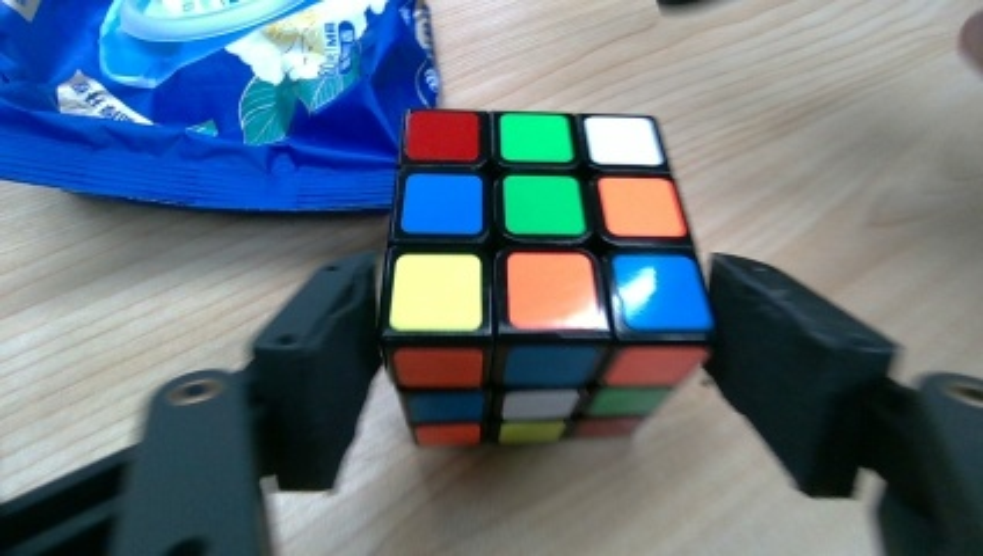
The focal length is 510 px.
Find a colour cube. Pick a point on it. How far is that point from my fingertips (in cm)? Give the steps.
Where the fingertips would meet: pixel (533, 311), depth ≈ 11.4 cm
Colour cube: pixel (548, 318), depth ≈ 7.2 cm
Ahead = object depth - fingertip depth = 7.2 - 11.4 = -4.2 cm
Right of the fingertips ≈ -0.1 cm
Down from the fingertips ≈ -0.2 cm
Total distance = sqrt(ahead^2 + right^2 + down^2) = sqrt((-4.2)^2 + (-0.1)^2 + (-0.2)^2) = 4.2 cm
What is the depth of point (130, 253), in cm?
15.1
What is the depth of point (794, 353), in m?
0.069
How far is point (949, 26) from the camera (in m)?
0.246
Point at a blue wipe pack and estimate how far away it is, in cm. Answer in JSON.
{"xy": [193, 103], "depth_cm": 16.2}
